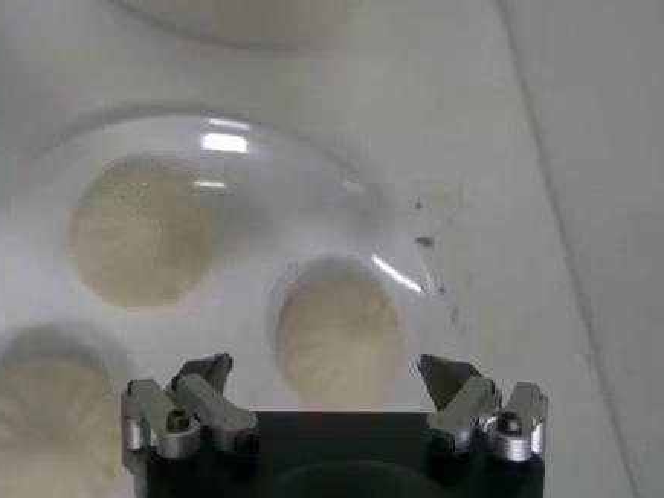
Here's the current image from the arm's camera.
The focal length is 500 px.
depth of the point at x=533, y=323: 0.410 meters
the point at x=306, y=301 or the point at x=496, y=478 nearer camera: the point at x=496, y=478
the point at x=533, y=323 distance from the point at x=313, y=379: 0.197 meters
